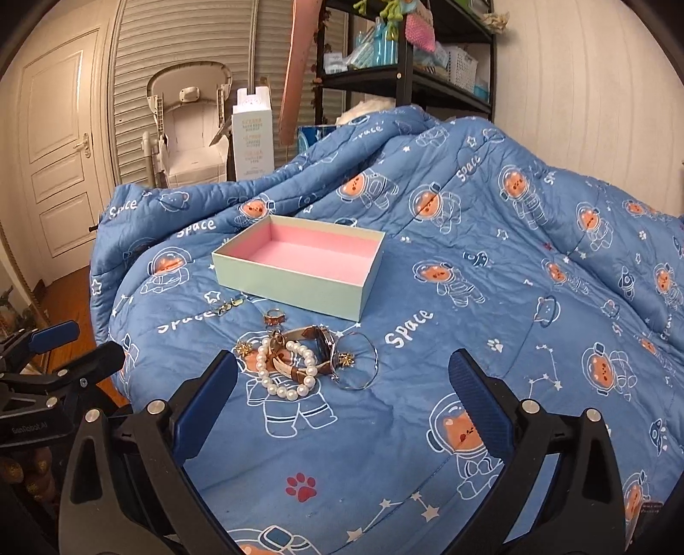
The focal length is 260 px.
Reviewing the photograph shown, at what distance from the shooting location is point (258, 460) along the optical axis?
14.6 centimetres

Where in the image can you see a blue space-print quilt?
(470, 299)

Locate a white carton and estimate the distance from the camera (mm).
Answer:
(252,137), 631 mm

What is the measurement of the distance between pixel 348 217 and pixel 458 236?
21.4cm

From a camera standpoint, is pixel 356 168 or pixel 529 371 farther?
pixel 356 168

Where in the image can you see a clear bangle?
[357,363]

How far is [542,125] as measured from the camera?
859 mm

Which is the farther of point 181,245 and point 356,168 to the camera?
point 356,168

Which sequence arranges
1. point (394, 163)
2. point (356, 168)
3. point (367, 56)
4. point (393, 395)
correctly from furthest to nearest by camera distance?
1. point (367, 56)
2. point (356, 168)
3. point (394, 163)
4. point (393, 395)

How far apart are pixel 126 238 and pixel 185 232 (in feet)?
0.37

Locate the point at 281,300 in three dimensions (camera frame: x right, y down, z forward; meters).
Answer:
(-0.071, 0.030, 0.308)

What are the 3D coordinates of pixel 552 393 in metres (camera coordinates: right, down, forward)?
(0.226, 0.127, 0.191)

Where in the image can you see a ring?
(275, 317)

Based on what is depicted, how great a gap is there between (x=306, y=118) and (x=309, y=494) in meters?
1.84

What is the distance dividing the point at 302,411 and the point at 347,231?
27.8cm

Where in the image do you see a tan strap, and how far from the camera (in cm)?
(319, 342), 24.0 cm

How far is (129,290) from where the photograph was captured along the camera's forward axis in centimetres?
30.8

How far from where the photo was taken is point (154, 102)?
2.828 feet

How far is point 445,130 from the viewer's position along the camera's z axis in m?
0.45

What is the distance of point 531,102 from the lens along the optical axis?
0.84m

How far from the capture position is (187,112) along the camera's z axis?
3.412ft

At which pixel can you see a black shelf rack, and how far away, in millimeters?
(406,64), 597 millimeters

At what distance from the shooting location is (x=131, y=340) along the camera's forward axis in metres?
0.23
